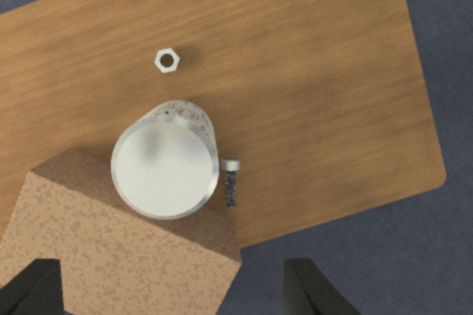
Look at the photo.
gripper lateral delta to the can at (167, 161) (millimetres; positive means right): -12
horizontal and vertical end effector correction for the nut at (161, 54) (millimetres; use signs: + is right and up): (-27, 83)
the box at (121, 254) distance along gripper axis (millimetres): 146
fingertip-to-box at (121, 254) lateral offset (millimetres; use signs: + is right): -52
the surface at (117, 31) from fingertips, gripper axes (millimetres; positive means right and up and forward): (-66, 104, 227)
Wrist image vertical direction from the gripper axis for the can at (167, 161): up
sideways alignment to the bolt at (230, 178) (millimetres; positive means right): 34
